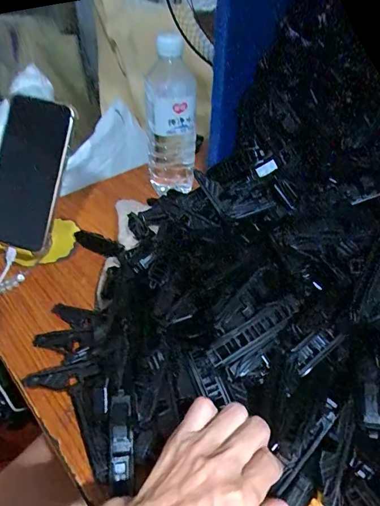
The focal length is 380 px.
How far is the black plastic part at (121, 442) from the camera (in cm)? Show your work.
Endpoints: (121, 389), (121, 496)
Physical size ≈ 8.1 cm
Size in the image = 496 − 389 = 107 px
Depth = focal length × physical size / size in the image = 380 × 8.1 / 107 = 28.8 cm
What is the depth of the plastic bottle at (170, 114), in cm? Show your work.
Endpoints: (167, 33), (166, 193)
Physical size ≈ 22.4 cm
Size in the image = √((167 − 166)² + (193 − 33)²) = 160 px
Depth = focal length × physical size / size in the image = 380 × 22.4 / 160 = 53.2 cm
